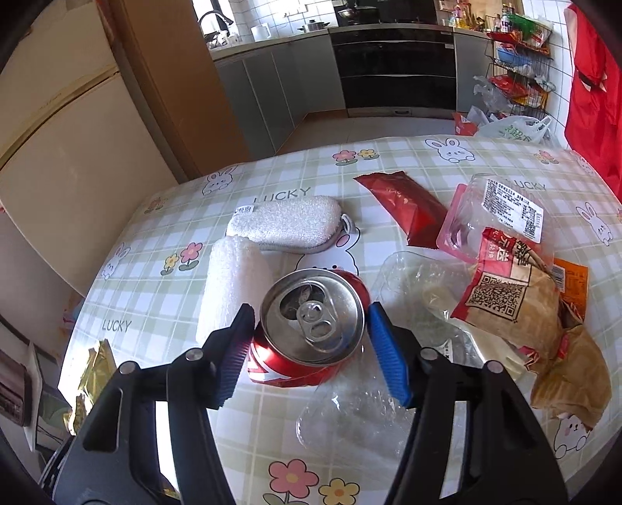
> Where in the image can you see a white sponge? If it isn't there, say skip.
[288, 223]
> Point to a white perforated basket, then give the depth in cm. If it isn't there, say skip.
skip
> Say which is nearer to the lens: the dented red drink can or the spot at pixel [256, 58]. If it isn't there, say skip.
The dented red drink can.
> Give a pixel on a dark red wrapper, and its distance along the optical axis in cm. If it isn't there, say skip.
[404, 206], 24.4 cm
